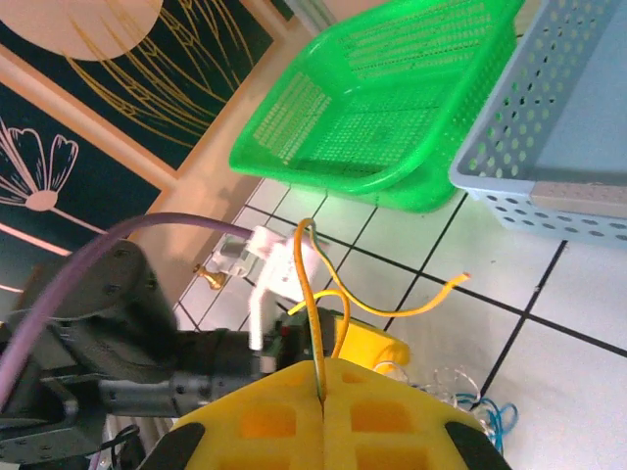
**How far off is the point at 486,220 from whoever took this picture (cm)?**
33.5 cm

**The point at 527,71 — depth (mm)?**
301 mm

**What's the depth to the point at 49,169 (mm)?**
582 mm

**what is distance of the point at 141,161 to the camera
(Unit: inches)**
25.5 in

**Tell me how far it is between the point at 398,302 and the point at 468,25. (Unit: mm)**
304 mm

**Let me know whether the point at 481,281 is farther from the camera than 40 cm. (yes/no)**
no

